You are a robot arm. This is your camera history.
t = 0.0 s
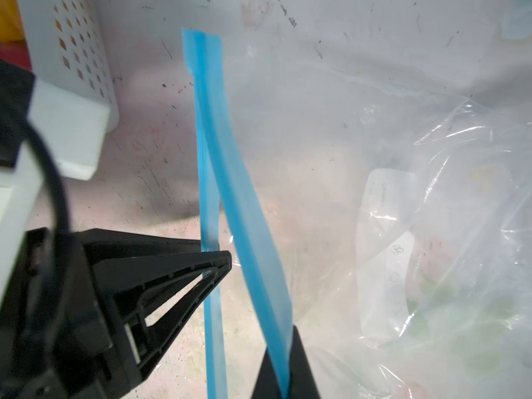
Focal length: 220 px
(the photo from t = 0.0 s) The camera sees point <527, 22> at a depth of 20 cm.
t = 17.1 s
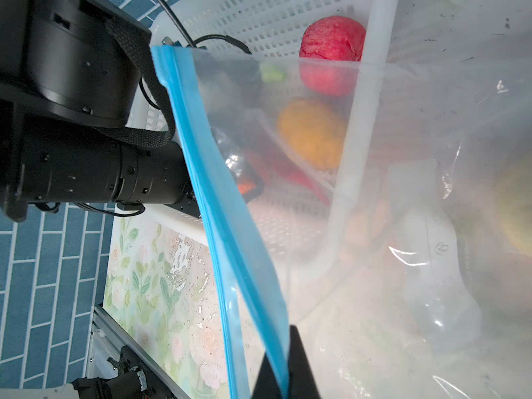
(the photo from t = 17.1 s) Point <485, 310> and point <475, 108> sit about 16 cm from each other.
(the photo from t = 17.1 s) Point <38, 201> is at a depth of 14 cm.
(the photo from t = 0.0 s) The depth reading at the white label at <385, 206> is 21 cm.
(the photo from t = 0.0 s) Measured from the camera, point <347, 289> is 22 cm away.
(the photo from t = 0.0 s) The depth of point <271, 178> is 22 cm.
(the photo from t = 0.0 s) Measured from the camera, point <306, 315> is 23 cm away.
